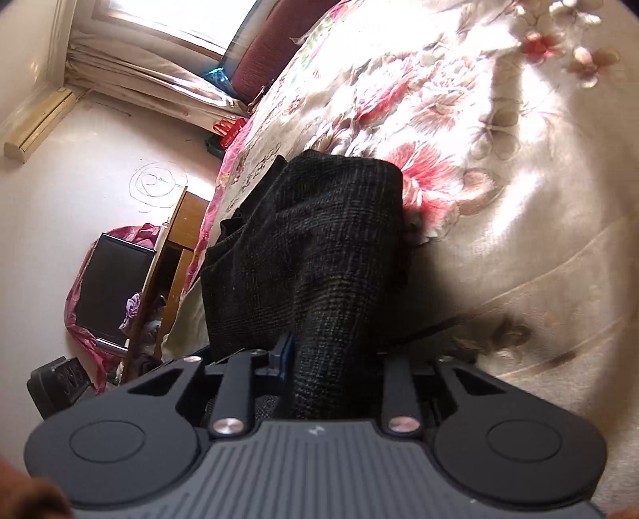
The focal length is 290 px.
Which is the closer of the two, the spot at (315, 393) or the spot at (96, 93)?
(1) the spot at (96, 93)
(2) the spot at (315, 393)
(2) the spot at (315, 393)
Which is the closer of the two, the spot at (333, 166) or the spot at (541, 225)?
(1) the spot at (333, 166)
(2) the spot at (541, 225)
(2) the spot at (541, 225)
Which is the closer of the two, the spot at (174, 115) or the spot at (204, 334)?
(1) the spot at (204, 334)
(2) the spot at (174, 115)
(1) the spot at (204, 334)
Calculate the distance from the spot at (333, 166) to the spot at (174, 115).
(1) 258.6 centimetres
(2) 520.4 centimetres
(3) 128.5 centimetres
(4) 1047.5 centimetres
(1) 258.6 centimetres
